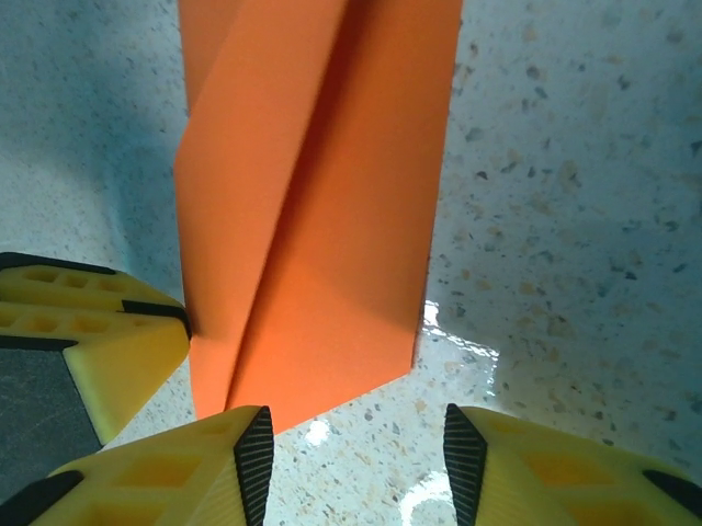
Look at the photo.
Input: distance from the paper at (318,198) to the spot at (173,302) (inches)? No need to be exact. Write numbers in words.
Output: Three inches.
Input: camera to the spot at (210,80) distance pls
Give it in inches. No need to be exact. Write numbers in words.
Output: Five inches.
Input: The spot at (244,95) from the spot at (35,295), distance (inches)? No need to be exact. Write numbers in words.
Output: Four inches.
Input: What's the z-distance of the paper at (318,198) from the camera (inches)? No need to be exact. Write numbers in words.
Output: Five inches.
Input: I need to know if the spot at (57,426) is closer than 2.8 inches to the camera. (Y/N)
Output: N.
